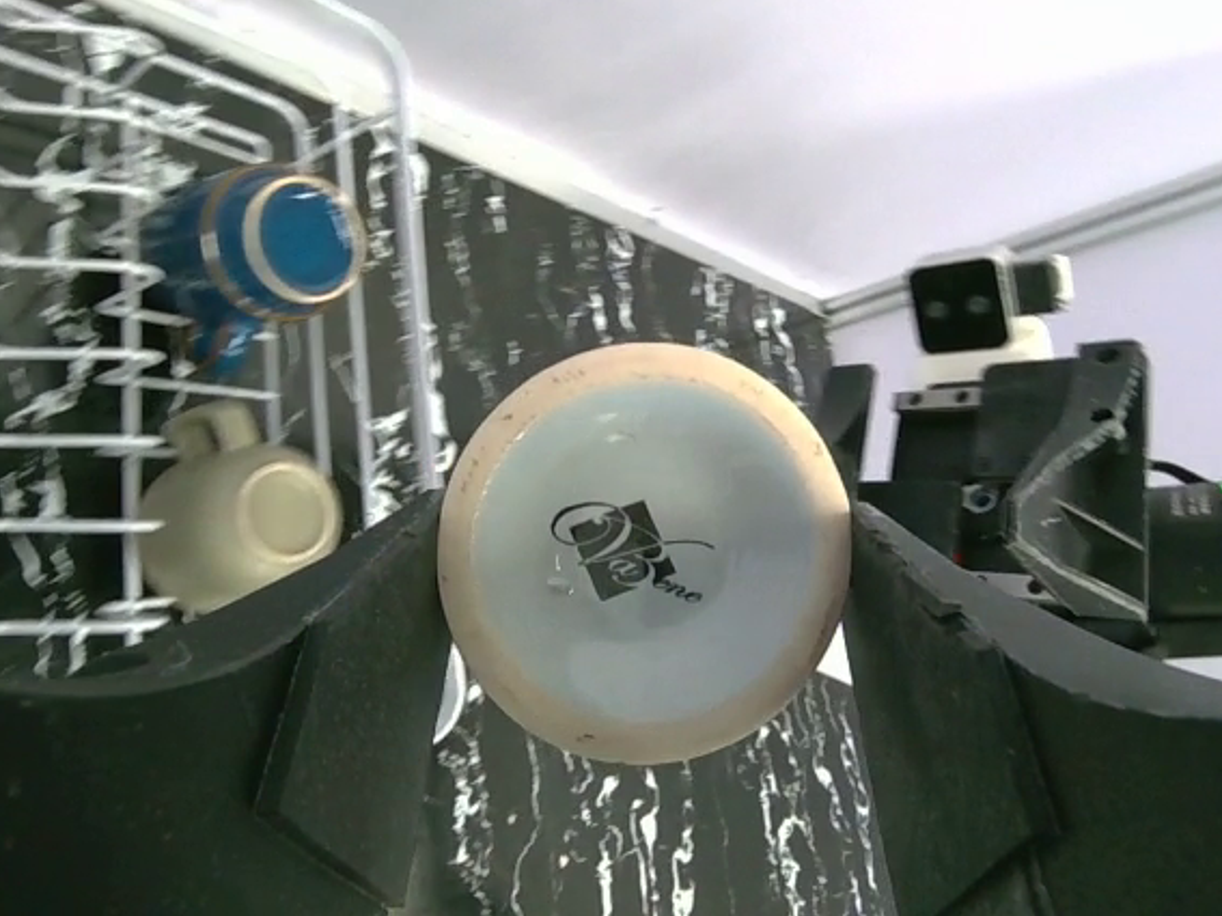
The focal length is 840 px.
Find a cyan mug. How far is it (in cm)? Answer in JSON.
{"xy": [255, 246], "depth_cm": 31.7}
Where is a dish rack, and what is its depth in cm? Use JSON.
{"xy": [158, 139], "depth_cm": 39.9}
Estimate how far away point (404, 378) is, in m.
0.483
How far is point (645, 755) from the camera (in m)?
0.127
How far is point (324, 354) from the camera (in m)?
0.445
